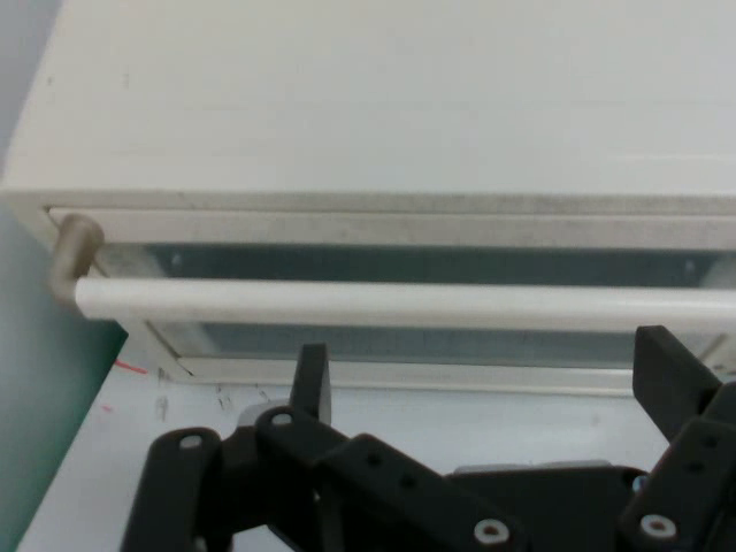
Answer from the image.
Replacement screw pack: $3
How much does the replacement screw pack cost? The replacement screw pack costs $3.
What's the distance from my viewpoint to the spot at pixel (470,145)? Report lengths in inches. 13.0 inches
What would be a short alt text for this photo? Black robot gripper facing a white cabinet
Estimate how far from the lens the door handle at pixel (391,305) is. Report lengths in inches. 12.8 inches
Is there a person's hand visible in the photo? No, there is no person's hand in view.
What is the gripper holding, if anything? Nothing
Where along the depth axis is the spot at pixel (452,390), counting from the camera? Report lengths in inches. 22.6 inches
